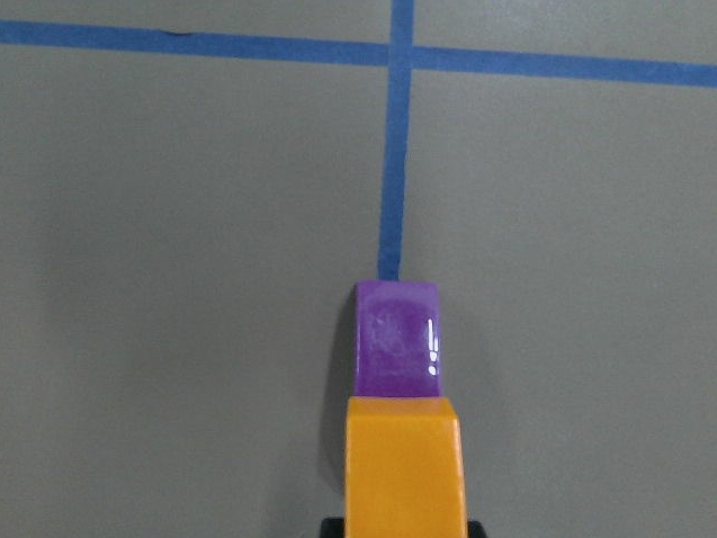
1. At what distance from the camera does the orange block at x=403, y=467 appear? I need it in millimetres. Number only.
142
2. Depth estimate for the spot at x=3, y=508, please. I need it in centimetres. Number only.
21.5
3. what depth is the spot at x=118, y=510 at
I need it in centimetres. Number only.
21.6
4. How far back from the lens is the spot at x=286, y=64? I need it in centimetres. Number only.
22.3
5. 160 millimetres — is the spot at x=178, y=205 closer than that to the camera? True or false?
false
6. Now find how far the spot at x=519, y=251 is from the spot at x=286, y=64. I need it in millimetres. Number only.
128
